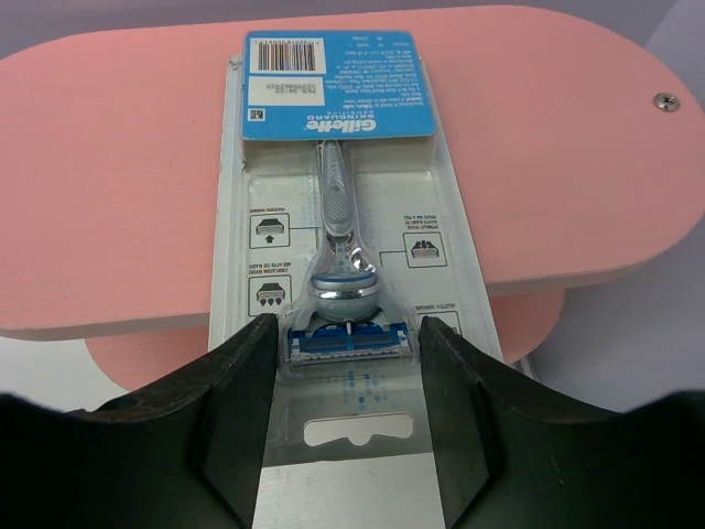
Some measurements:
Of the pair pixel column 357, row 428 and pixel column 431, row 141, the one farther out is pixel column 431, row 141.
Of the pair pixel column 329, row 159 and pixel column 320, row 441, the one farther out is pixel column 329, row 159.
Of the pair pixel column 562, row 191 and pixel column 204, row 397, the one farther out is pixel column 562, row 191.
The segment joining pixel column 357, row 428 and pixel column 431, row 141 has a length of 4.6 inches.
